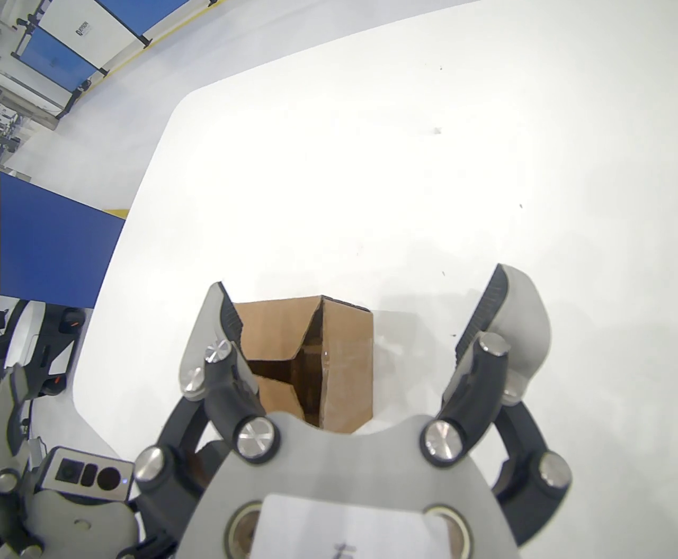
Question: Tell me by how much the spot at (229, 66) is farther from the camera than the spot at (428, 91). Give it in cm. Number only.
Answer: 161.2

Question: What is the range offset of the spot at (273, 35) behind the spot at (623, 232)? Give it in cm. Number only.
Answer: 160.1

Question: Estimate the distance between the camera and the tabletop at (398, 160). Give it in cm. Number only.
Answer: 24.7

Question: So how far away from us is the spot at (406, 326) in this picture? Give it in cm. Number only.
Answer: 20.1

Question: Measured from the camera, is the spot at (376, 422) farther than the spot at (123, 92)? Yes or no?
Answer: no

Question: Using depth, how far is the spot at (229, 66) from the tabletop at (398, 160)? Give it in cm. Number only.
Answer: 239.2

